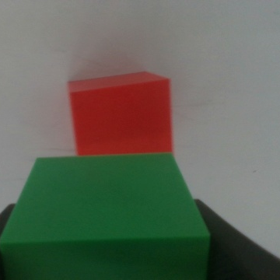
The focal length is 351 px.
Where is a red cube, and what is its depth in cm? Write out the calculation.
Position in the image: (122, 114)
Edge pixels: (72, 115), (171, 111)
Size in the image = √((171 - 72)² + (115 - 111)²) = 99 px
Actual size ≈ 4.9 cm
Distance = focal length · actual size / size in the image = 351 · 4.9 / 99 = 17.4 cm
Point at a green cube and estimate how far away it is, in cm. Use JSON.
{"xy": [105, 218], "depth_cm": 9.7}
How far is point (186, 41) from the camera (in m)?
0.214
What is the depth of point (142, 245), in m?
0.090
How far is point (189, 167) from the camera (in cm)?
23.5
